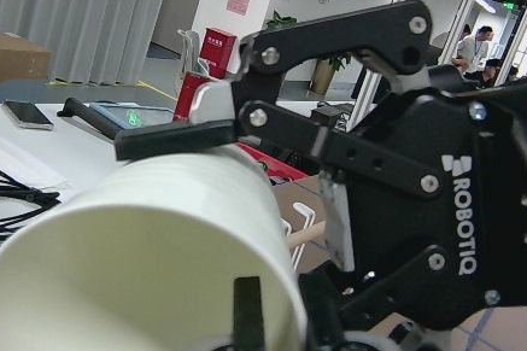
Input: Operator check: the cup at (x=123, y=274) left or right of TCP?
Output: Looks like left.
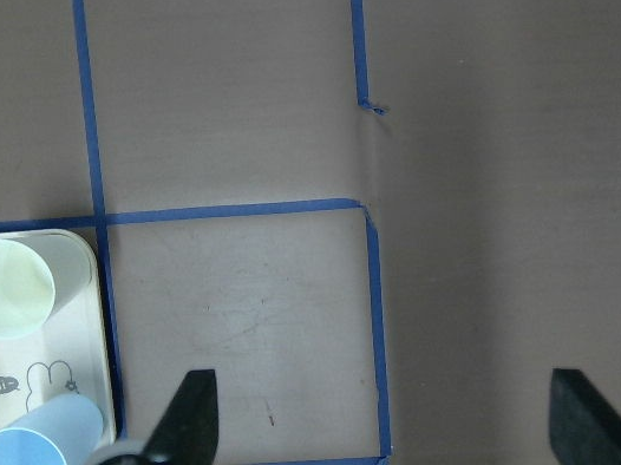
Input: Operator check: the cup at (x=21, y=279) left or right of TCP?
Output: Looks like left.
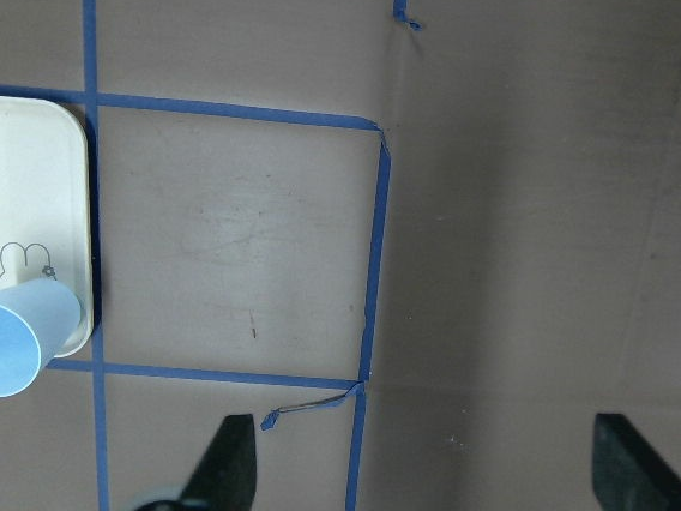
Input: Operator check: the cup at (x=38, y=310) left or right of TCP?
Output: Looks like left.
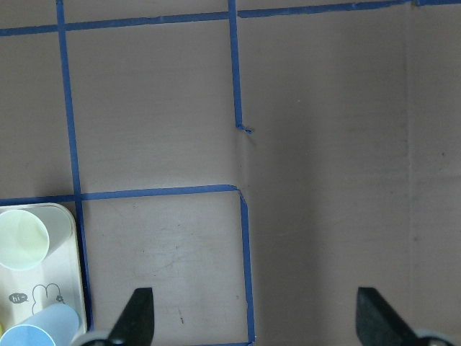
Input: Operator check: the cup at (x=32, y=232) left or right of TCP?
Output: Looks like left.
